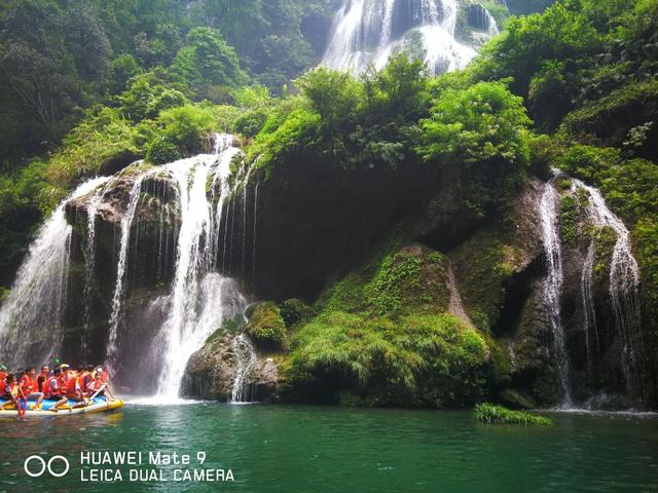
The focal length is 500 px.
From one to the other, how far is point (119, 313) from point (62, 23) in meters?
22.9

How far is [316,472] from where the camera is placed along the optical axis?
623 cm

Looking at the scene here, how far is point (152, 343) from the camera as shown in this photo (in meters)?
16.9

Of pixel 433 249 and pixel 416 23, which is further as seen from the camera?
pixel 416 23

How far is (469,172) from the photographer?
52.5 ft

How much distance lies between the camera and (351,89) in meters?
17.0

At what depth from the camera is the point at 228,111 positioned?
1112 inches

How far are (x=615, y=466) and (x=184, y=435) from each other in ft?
21.0

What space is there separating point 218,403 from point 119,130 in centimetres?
1731

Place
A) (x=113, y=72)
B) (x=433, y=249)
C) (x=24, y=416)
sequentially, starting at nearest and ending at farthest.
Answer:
(x=24, y=416) < (x=433, y=249) < (x=113, y=72)

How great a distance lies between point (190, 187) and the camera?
1947 centimetres

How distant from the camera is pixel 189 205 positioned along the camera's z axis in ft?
62.4

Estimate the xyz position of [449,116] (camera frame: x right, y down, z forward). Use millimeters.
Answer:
(3806, -4098, 15812)

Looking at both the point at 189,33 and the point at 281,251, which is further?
the point at 189,33

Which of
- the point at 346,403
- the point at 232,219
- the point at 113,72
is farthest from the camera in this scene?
the point at 113,72

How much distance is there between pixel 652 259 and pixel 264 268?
41.8ft

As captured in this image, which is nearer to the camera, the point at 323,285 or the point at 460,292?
the point at 460,292

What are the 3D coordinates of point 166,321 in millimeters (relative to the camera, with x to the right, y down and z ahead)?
(-5596, 2595, 17234)

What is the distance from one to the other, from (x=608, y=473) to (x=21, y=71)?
108ft

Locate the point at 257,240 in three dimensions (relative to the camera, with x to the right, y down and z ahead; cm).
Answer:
(-271, -21, 1905)

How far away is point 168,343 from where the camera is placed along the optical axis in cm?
1673

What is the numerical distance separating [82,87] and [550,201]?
92.3 feet

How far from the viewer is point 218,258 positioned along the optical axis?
18.8 metres
